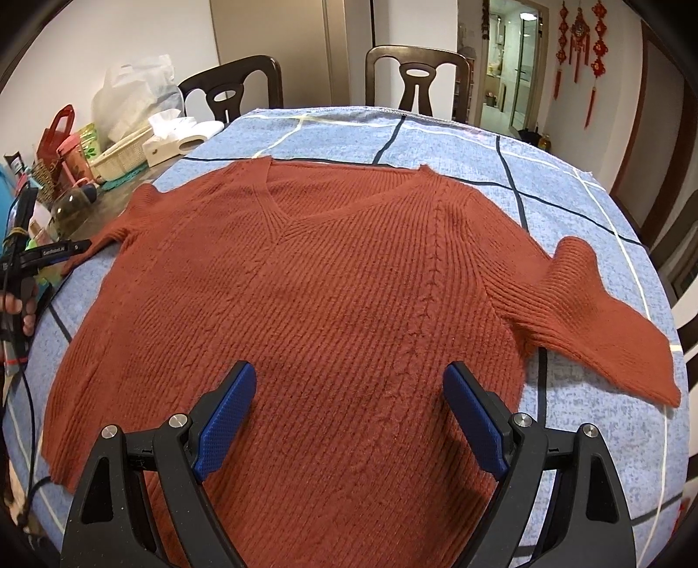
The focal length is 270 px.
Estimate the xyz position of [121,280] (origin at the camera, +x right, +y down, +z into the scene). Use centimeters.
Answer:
(-20.5, -1.3, 18.2)

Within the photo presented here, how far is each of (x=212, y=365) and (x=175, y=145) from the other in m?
0.54

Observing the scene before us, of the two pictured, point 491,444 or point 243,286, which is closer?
point 491,444

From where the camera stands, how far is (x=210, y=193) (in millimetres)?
258

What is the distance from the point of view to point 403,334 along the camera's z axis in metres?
0.14

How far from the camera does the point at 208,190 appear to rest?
25.9 cm

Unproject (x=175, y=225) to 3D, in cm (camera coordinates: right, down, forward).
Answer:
(-17.0, -6.8, 22.3)

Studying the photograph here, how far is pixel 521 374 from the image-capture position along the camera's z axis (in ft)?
0.39

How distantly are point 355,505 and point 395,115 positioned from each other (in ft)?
1.60

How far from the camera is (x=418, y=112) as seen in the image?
2.762 ft

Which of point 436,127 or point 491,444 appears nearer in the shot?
point 491,444

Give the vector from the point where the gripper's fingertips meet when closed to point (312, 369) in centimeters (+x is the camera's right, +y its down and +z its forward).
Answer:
(-1.8, 0.1, 0.1)

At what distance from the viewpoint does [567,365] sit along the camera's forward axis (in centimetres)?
12.0

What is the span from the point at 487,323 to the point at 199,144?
562 mm

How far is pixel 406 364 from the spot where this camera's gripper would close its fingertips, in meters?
0.03

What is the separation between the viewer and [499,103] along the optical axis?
3.21 meters

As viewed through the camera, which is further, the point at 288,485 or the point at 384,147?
the point at 384,147

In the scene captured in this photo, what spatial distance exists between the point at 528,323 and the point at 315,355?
0.388ft

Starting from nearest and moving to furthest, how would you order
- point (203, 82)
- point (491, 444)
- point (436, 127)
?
point (491, 444) → point (436, 127) → point (203, 82)

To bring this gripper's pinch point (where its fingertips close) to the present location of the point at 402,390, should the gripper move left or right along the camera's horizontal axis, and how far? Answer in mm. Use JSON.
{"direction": "right", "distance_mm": 26}

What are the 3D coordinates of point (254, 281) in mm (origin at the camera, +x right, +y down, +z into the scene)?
(-61, -9, 173)

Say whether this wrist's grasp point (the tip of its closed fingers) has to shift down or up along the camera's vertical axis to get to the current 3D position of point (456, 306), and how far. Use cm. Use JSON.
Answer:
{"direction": "up", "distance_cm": 2.9}

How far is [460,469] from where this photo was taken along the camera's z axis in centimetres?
9.5

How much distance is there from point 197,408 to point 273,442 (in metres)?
0.05

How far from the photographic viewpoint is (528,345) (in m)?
0.12

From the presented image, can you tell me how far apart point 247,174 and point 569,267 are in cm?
32.0

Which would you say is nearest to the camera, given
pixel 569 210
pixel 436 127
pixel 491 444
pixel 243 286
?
pixel 491 444
